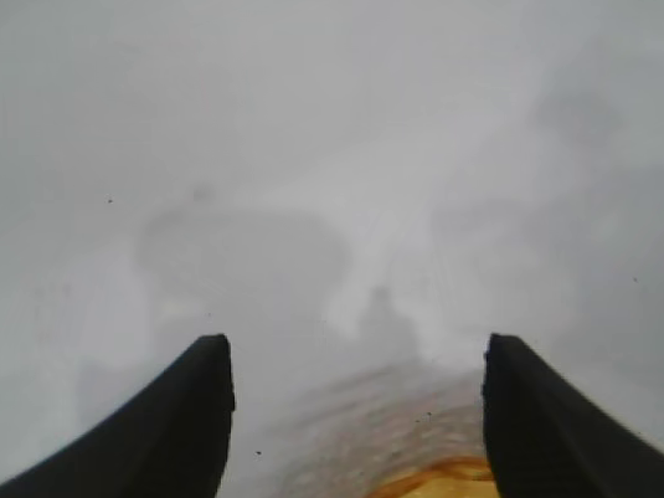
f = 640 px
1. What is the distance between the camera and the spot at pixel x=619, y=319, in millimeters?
265 millimeters
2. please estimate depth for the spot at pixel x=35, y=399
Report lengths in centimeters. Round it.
27 centimeters
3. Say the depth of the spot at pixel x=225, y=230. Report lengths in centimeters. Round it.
27 centimeters
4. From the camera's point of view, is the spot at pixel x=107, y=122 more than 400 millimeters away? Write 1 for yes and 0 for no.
0
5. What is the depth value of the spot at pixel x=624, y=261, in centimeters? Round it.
27 centimeters
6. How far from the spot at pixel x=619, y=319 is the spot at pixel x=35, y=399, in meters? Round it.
0.24 meters
